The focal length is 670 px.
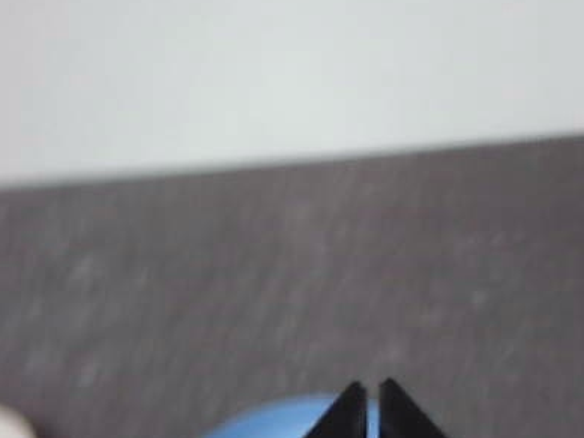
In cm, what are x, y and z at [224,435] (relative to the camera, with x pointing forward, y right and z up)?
(45.3, -4.4, -14.4)

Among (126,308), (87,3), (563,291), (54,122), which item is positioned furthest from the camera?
(54,122)

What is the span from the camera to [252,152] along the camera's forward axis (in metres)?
0.837

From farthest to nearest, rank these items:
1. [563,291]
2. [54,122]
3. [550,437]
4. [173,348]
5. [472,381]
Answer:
[54,122], [173,348], [563,291], [472,381], [550,437]

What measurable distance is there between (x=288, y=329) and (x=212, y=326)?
0.072 metres

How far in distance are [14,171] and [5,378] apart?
40.6cm

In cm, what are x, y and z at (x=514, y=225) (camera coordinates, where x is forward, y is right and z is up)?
(61.0, 20.6, -0.6)

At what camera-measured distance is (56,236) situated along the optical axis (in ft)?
2.618

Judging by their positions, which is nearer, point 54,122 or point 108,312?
point 108,312

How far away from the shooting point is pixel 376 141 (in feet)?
2.592

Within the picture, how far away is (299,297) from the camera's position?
0.598 meters

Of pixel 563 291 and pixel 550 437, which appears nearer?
pixel 550 437

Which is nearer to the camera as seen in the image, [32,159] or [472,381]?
[472,381]

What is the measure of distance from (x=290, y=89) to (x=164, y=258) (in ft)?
0.782

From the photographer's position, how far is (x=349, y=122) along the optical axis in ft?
2.568

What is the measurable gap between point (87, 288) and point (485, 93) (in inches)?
18.08

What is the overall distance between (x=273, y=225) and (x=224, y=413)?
0.249m

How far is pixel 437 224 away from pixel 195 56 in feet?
1.109

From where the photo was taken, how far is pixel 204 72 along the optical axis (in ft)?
2.589

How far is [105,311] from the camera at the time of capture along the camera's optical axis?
650 millimetres

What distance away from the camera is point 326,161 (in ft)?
2.649

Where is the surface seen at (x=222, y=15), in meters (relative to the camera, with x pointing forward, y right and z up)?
(0.745, -0.072, 0.217)

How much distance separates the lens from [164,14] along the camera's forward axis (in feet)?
2.492
